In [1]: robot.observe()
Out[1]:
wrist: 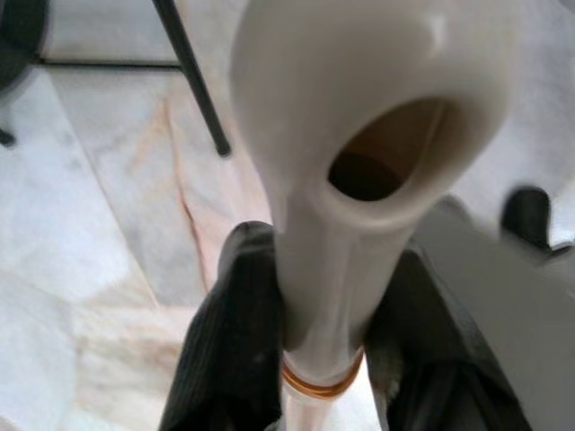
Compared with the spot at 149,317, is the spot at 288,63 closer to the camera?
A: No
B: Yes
B
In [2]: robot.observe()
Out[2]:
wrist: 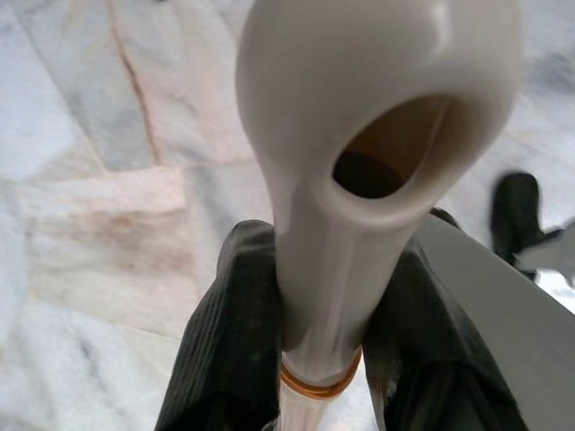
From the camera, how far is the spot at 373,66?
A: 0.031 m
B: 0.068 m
B
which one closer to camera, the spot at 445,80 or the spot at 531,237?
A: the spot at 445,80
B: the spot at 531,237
A
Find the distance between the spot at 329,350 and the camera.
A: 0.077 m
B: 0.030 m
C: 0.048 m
A
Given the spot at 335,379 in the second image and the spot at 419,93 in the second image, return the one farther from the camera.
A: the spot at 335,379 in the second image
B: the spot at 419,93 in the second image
A
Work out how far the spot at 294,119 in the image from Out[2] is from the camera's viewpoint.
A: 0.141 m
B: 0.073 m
B
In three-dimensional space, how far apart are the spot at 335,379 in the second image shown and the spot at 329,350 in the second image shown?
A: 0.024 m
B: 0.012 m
A
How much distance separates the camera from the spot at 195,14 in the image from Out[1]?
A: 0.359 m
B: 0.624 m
B
